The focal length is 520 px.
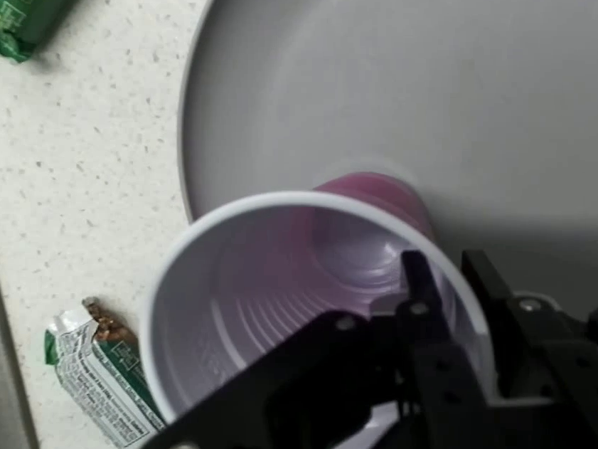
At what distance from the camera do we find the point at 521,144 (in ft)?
0.715

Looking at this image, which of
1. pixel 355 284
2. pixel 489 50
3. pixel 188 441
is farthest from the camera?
pixel 355 284

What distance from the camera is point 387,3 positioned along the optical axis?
0.707ft

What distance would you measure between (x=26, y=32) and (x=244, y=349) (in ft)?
0.559

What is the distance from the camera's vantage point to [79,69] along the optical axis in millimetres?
256

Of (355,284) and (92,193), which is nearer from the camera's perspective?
(355,284)

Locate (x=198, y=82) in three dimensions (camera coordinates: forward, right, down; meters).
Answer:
(0.230, -0.043, -0.061)

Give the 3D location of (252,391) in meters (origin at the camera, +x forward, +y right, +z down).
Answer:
(0.098, -0.008, 0.031)

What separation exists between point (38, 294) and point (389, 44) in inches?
8.84

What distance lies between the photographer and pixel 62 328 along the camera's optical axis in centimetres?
28.8

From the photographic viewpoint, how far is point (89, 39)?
25.1 cm

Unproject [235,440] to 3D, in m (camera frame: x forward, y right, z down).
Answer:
(0.086, -0.010, 0.035)

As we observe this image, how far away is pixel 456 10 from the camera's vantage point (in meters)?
0.210

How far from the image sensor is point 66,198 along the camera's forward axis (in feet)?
0.903

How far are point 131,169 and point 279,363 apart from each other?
184mm

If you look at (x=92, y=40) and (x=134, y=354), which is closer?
(x=92, y=40)

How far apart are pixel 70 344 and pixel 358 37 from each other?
0.696 ft

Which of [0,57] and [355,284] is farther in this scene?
[0,57]

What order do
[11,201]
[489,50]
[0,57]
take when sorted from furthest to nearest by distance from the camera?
[11,201] → [0,57] → [489,50]

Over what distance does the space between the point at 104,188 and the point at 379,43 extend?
0.497ft

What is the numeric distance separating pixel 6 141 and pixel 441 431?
26.8cm

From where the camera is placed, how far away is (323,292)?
0.232 m

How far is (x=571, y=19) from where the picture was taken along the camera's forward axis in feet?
0.662
